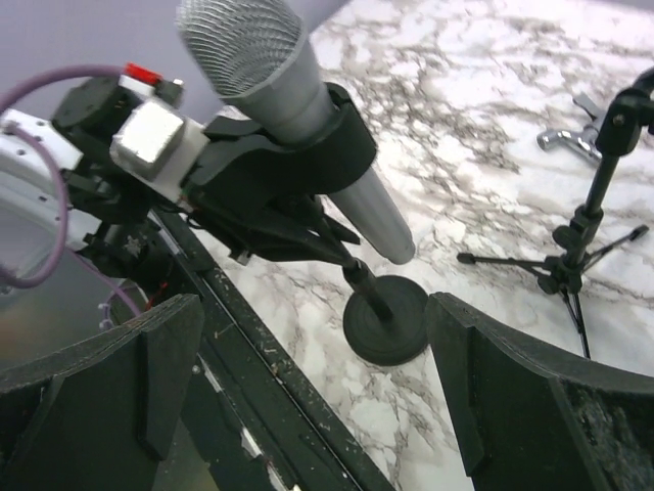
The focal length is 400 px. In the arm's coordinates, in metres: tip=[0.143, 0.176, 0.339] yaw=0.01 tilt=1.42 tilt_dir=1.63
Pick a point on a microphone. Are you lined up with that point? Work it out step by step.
Microphone: at (250, 46)
Spot straight below the gripper: (423, 421)
Offset right in the image: about -0.008 m
Offset up in the image: about 0.084 m
Image right, in the arm's axes = (cos(yaw), sin(yaw)) = (cos(0.01), sin(0.01)) = (1.000, 0.010)
Image up, in the arm's axes = (-sin(yaw), cos(yaw)) = (-0.010, 1.000)
Move = offset right * image right + offset up * image up = -0.008 * (1.000, 0.010) + 0.084 * (-0.010, 1.000) = (-0.009, 0.084) m
New position = tip + move = (0.143, 0.176) + (-0.009, 0.084) = (0.134, 0.260) m
Distance to move = sqrt((-0.009)^2 + 0.084^2) = 0.084 m
Lined up (within 0.02 m)? 0.084 >= 0.02, so no
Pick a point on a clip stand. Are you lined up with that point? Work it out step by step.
Clip stand: at (629, 113)
Spot straight below the gripper: (423, 421)
Offset right in the image: about 0.158 m
Offset up in the image: about 0.112 m
Image right, in the arm's axes = (cos(yaw), sin(yaw)) = (cos(0.01), sin(0.01)) = (1.000, 0.010)
Image up, in the arm's axes = (-sin(yaw), cos(yaw)) = (-0.010, 1.000)
Move = offset right * image right + offset up * image up = 0.158 * (1.000, 0.010) + 0.112 * (-0.010, 1.000) = (0.157, 0.114) m
New position = tip + move = (0.143, 0.176) + (0.157, 0.114) = (0.300, 0.290) m
Distance to move = sqrt(0.157^2 + 0.114^2) = 0.194 m
Lined up (within 0.02 m)? 0.194 >= 0.02, so no
